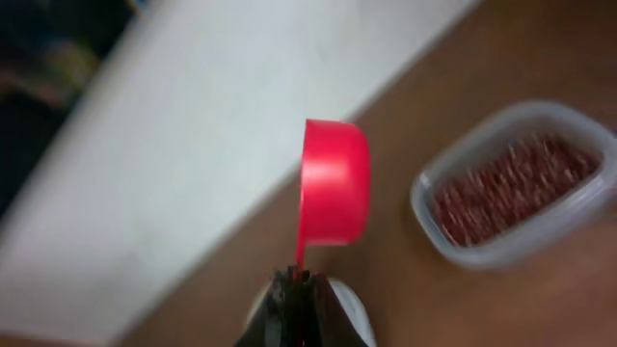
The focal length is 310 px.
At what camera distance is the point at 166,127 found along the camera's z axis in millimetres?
595

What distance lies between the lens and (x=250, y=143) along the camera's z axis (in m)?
0.645

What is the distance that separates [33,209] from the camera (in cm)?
65.2

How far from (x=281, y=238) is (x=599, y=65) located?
510 mm

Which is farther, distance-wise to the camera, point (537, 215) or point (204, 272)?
point (204, 272)

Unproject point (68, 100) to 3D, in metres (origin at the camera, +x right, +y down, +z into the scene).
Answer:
(-0.429, -0.132, 0.561)

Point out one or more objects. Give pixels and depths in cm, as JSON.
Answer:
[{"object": "scoop", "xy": [332, 183], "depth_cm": 9.7}]

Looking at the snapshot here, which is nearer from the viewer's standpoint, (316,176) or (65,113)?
(316,176)

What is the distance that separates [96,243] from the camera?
0.732 meters

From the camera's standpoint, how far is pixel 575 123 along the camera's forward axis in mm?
259

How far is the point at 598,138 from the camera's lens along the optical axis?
0.794ft

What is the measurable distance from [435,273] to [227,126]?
448 mm

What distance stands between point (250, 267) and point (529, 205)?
48.9cm

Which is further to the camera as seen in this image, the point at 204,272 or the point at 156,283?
the point at 156,283

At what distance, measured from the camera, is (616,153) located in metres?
0.231

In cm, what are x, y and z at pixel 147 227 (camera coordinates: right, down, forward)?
(-37.2, 12.8, 72.9)

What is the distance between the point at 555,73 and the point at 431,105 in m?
0.160

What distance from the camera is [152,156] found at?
0.626 metres
